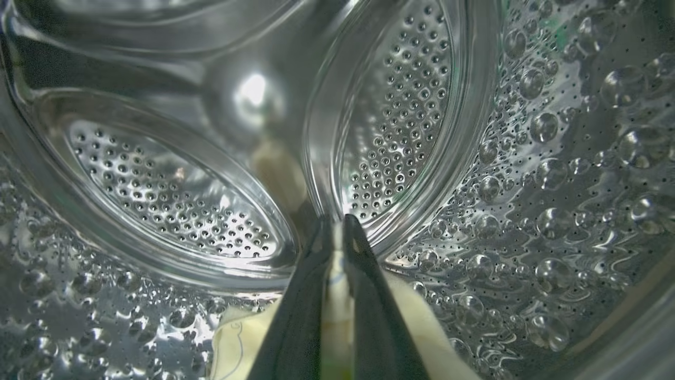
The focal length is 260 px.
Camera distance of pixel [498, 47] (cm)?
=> 25.2 cm
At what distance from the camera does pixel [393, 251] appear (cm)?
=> 33.9 cm
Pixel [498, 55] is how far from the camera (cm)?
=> 25.4 cm
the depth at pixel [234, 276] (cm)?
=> 31.9 cm
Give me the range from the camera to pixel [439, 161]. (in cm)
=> 32.3 cm
